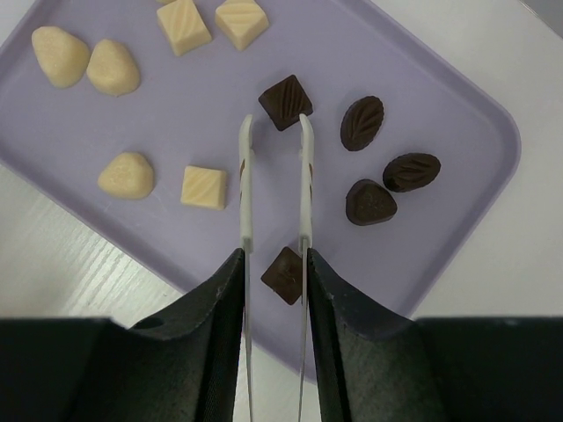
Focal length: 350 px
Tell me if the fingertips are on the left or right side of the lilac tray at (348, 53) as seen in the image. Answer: Left.
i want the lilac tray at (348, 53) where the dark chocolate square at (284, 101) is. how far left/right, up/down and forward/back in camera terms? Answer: 4.3 cm to the left, then 3.8 cm down, then 1.4 cm back.
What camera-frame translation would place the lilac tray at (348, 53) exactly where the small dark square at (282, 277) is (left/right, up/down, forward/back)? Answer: 4.5 cm to the left, then 14.8 cm down, then 1.5 cm back.
